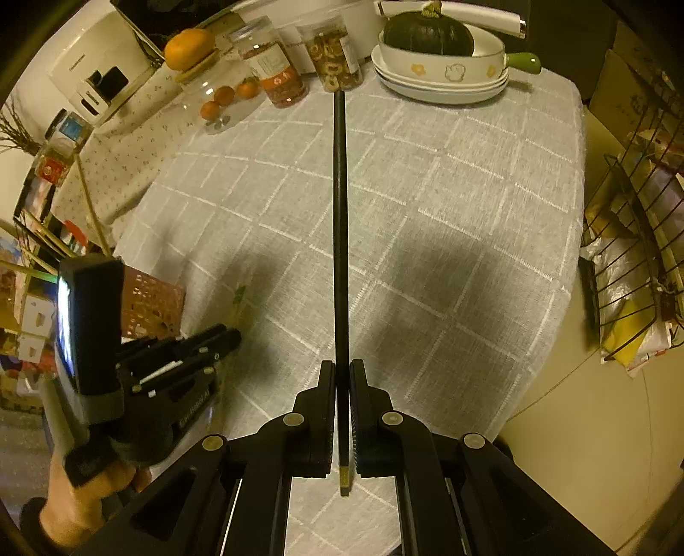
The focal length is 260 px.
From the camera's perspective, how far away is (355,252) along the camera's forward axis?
0.21 meters

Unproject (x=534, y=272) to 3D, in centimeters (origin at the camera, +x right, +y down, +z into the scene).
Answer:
(15.2, -2.2, 16.8)

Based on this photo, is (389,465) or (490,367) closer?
(389,465)

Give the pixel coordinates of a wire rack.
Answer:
(633, 256)

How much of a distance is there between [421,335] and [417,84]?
25.4 cm

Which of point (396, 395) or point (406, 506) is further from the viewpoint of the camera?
point (396, 395)

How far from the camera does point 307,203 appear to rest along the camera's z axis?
0.24 metres

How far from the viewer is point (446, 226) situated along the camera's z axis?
7.78 inches

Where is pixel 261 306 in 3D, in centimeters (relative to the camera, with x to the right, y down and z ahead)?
(-7.4, 0.5, 22.8)

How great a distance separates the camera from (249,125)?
1.010 ft

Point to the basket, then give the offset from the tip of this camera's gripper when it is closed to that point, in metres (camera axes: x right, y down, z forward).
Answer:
[149,300], offset (-0.197, -0.037, 0.084)

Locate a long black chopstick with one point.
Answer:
(339, 214)

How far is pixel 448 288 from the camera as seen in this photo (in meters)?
0.19

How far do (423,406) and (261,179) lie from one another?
277 mm

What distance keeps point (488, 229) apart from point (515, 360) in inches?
4.16

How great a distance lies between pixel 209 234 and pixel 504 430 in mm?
532

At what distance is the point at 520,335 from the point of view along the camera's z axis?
0.536 feet

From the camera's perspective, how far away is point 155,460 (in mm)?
87

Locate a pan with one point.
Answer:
(440, 81)

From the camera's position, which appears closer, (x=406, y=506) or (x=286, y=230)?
(x=406, y=506)

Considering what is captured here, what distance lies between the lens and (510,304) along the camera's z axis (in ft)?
0.56
